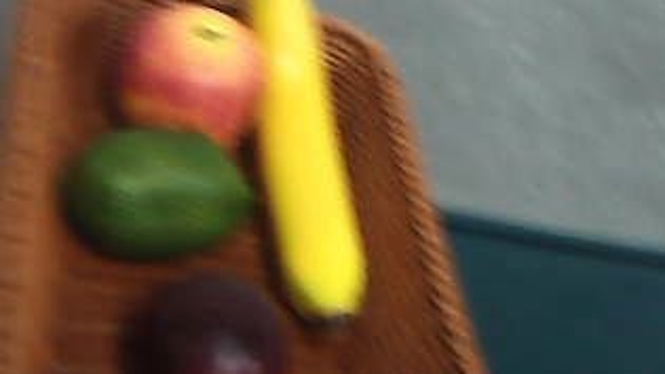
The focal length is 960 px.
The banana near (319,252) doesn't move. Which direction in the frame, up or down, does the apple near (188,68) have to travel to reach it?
down
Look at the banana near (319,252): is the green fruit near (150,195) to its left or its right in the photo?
left
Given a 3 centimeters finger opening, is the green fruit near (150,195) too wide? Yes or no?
yes
